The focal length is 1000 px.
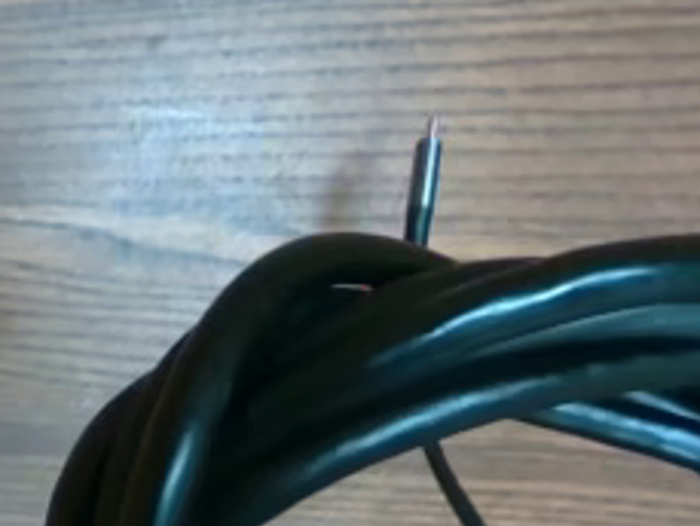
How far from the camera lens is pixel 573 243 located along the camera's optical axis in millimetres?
380

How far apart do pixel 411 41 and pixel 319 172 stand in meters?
0.057

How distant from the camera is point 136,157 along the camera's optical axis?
0.328m

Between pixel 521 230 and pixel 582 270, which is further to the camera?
pixel 521 230

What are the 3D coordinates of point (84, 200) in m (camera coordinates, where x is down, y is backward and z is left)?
(-0.021, -0.322, 0.088)

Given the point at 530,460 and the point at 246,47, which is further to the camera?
the point at 530,460

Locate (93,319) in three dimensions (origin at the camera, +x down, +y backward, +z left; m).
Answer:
(0.019, -0.323, 0.085)

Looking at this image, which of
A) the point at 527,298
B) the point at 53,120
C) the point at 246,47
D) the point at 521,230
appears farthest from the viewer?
the point at 521,230

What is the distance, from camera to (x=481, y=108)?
1.210 feet

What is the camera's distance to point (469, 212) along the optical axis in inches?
14.44

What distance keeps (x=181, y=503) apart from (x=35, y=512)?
0.262 metres

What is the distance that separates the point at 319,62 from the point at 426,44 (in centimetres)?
3.9

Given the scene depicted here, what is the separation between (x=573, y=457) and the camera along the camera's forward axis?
0.379 metres

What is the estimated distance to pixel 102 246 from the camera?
0.324 meters

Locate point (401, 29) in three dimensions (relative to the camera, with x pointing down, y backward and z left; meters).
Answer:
(-0.082, -0.359, -0.016)

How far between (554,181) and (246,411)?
0.306 m

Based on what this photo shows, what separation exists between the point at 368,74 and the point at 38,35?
0.115m

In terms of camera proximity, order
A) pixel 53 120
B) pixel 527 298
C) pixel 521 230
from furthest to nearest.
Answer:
pixel 521 230 → pixel 53 120 → pixel 527 298

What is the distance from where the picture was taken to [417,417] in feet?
0.299

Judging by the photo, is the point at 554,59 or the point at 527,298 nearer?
the point at 527,298

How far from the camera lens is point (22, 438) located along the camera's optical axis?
0.314 meters

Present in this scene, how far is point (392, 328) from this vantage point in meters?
0.090

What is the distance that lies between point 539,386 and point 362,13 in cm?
27.8
